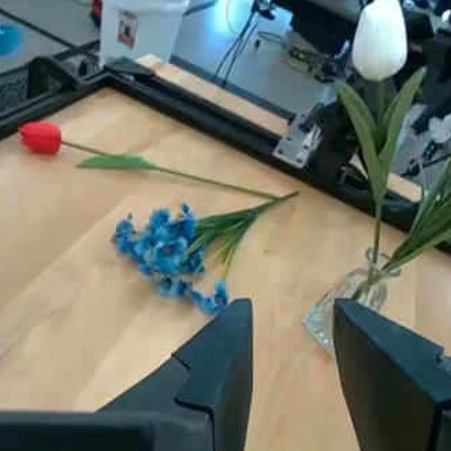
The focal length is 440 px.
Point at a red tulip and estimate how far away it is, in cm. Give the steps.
Position in the image: (38, 133)
Edge pixels: (21, 138), (60, 138)
Size in the image = 60 - 21 = 39 px
Physical size ~ 4.3 cm
Distance from the camera = focal length * physical size / size in the image = 440 * 4.3 / 39 = 48.5 cm
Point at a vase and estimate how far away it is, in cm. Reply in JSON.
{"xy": [354, 287], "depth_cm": 43.4}
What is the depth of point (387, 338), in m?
0.081
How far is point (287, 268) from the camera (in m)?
0.528
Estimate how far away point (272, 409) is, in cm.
38.8
